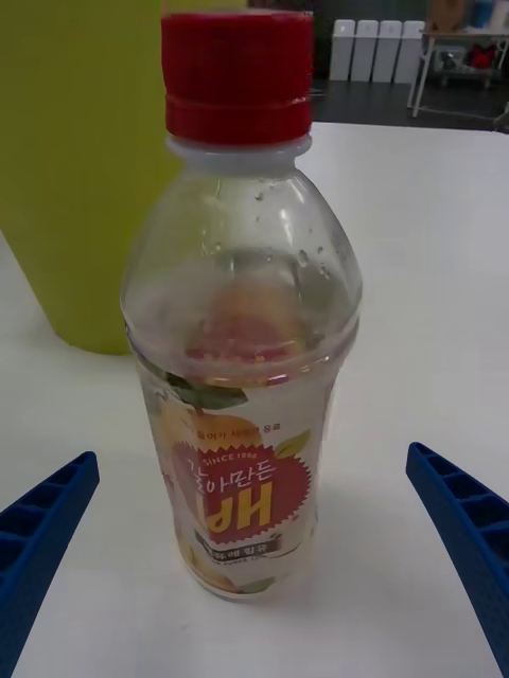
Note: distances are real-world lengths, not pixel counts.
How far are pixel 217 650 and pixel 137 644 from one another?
33 millimetres

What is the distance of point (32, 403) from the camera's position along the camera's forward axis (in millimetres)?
279

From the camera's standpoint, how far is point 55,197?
229mm

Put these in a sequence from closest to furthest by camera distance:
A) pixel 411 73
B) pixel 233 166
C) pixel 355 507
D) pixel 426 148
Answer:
pixel 233 166
pixel 355 507
pixel 426 148
pixel 411 73

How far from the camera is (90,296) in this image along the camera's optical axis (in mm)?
280

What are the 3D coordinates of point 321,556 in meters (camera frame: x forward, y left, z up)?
(0.199, -0.034, -0.103)

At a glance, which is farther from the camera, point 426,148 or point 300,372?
point 426,148

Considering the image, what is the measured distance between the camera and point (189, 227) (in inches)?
3.74

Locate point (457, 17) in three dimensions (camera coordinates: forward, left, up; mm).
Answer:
(3329, -1674, 2625)

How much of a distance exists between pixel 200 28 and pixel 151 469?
0.214 m

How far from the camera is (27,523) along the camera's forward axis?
108mm

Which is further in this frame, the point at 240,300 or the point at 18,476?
the point at 18,476

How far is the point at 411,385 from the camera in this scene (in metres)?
0.285

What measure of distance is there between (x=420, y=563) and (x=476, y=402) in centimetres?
12.1

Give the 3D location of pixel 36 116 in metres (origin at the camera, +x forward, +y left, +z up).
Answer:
(0.198, 0.103, 0.109)

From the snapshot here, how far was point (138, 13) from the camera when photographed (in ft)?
0.586

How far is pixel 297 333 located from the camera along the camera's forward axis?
98 millimetres

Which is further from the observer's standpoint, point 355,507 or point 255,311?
point 355,507

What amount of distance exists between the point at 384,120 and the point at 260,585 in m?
4.026

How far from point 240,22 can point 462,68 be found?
5.380 metres

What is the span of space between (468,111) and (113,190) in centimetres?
443.0

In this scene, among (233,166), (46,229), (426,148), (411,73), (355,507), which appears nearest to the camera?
(233,166)

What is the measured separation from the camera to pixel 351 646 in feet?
0.554
